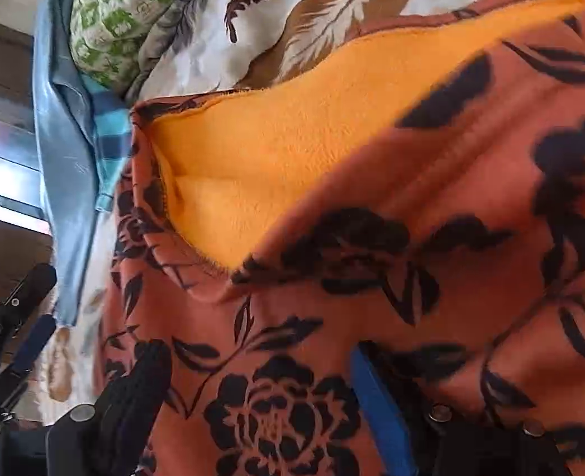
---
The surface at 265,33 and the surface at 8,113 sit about 970 millimeters from each other.
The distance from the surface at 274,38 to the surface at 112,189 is 296 millimeters.
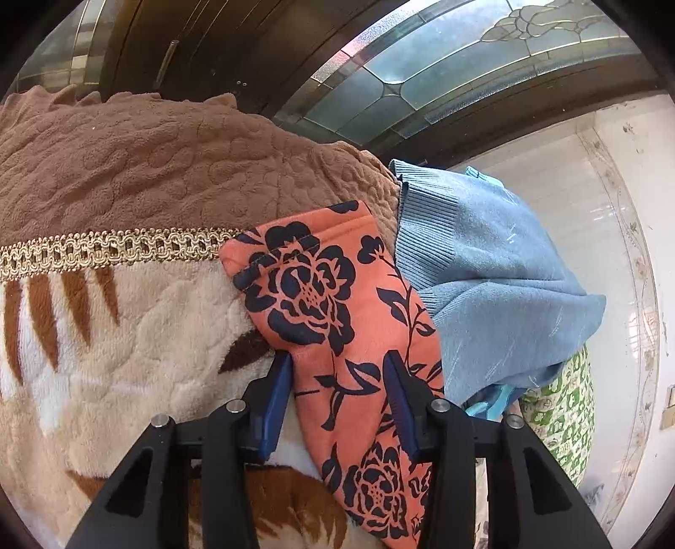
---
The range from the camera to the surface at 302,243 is 131 millimeters.
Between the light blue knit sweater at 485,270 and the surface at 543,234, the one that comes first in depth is the light blue knit sweater at 485,270.
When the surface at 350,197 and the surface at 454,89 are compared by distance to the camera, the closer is the surface at 350,197.
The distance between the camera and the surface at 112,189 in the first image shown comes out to 419 millimeters.
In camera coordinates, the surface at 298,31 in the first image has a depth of 258 millimeters.
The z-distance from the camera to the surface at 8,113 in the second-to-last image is 732 millimeters.
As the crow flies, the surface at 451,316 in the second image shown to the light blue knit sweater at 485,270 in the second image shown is 72 millimeters.
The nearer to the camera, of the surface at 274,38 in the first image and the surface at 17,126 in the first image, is the surface at 274,38 in the first image.
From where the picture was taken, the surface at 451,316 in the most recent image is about 203 millimeters away.
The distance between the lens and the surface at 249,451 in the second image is 61 millimeters.
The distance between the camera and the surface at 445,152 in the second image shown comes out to 711 millimeters.
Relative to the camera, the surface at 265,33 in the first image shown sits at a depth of 285 millimeters.
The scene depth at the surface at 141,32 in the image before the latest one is 383 millimeters.
